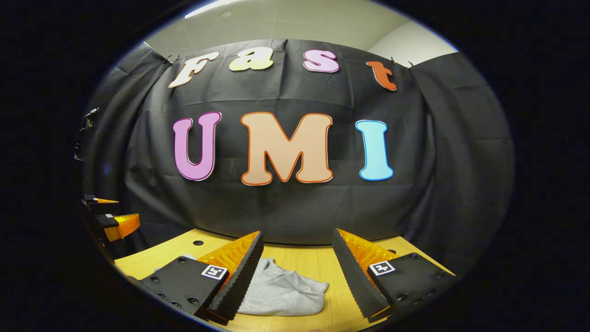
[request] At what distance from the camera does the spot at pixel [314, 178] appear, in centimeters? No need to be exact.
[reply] About 59 centimeters.
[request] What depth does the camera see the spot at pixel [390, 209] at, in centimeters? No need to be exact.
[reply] About 57 centimeters.
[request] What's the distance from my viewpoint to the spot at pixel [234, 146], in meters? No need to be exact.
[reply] About 0.56 meters.
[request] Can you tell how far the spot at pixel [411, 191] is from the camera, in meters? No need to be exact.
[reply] About 0.58 meters.
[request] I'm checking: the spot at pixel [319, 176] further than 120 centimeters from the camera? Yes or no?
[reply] No.
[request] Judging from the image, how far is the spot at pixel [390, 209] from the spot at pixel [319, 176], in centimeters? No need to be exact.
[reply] About 39 centimeters.
